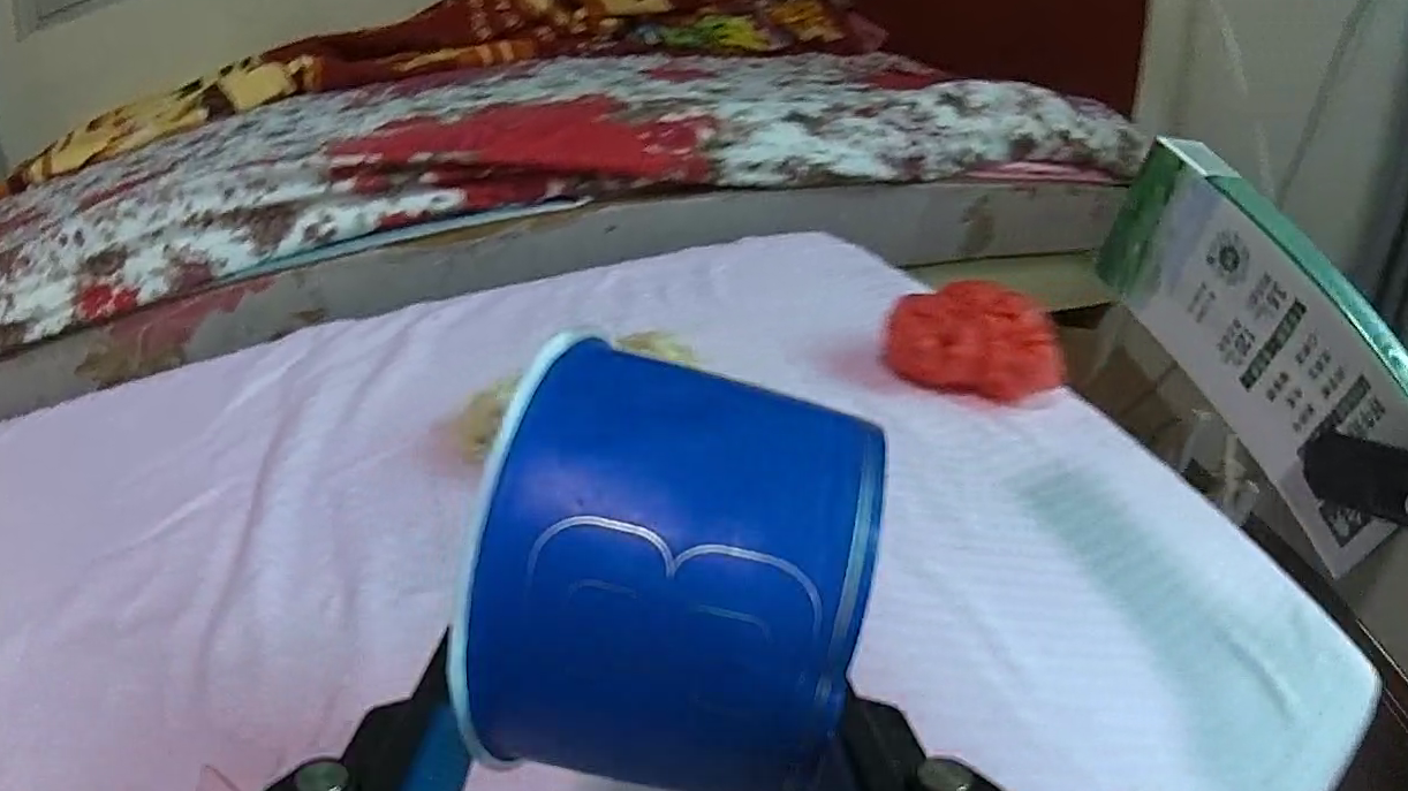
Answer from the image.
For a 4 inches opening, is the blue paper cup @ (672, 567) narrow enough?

Yes.

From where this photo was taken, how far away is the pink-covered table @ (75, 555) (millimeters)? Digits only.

281

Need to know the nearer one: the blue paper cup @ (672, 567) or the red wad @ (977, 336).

blue paper cup

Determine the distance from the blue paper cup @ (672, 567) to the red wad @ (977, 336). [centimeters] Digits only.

33

